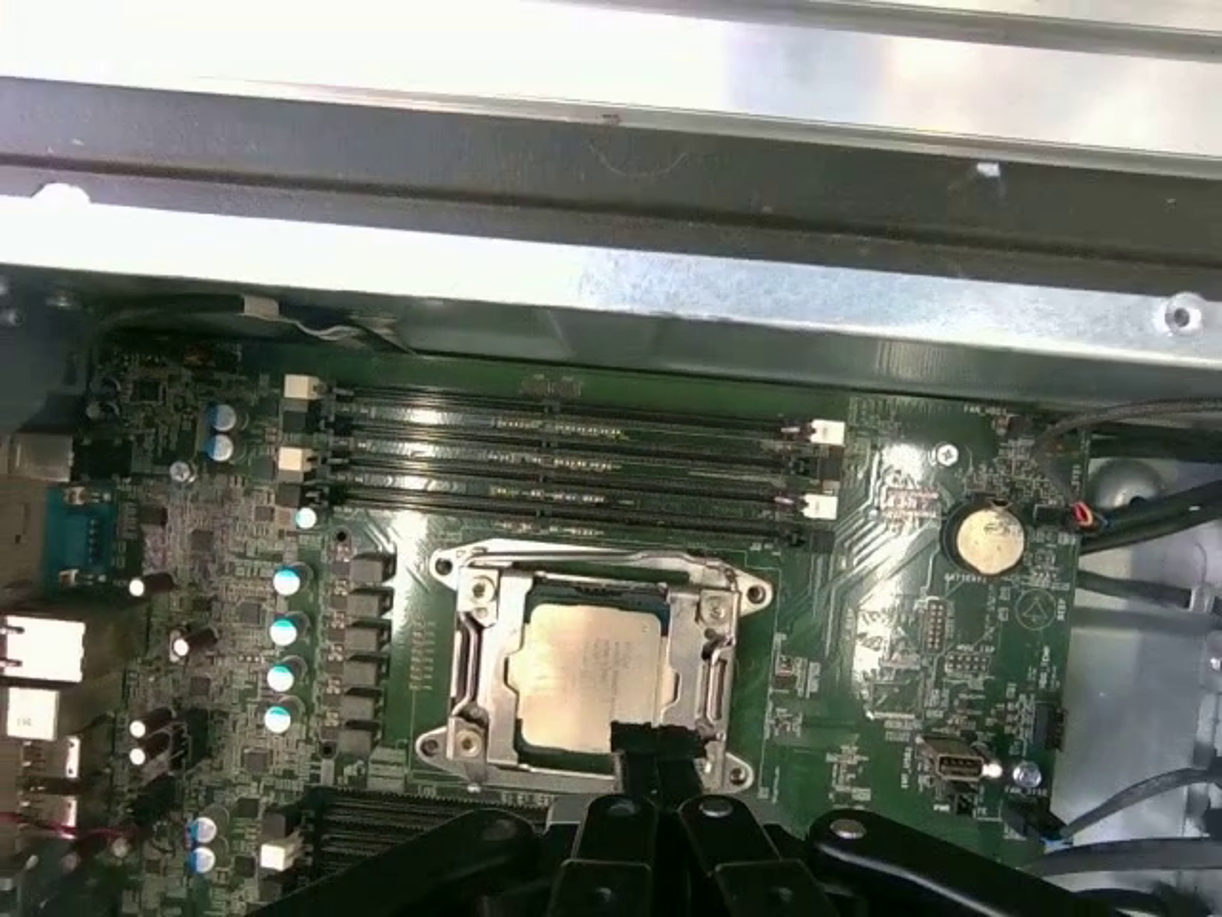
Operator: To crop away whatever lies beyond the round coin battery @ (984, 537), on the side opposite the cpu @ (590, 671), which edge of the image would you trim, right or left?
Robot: right
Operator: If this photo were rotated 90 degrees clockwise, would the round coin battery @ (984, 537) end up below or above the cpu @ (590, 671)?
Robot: below
